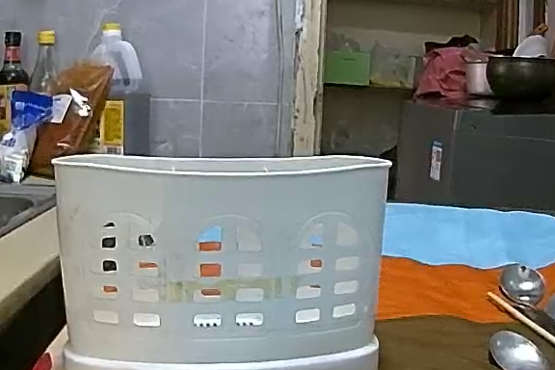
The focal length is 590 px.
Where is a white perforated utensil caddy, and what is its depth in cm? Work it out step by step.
Pixel: (220, 274)
Opposite edges: (63, 279), (377, 280)
Size in the image = √((377 - 63)² + (280 - 279)²) = 314 px
True size ≈ 17.5 cm
Depth = focal length × true size / size in the image = 590 × 17.5 / 314 = 32.9 cm
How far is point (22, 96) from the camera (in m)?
0.92
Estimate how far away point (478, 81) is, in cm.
167.3
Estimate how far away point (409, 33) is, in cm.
224.2
